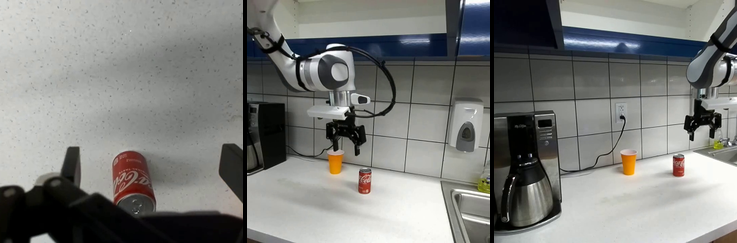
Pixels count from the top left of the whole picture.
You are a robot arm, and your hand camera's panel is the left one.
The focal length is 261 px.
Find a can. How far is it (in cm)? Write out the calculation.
Pixel: (132, 175)
Edge pixels: (113, 187), (150, 178)
Size in pixels = sqrt((150 - 113)^2 + (187 - 178)^2) = 38 px
True size ≈ 5.4 cm
Distance from the camera = focal length * true size / size in pixels = 261 * 5.4 / 38 = 37.1 cm
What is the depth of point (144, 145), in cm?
41.9
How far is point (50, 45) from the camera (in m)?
0.351
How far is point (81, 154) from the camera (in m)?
0.428
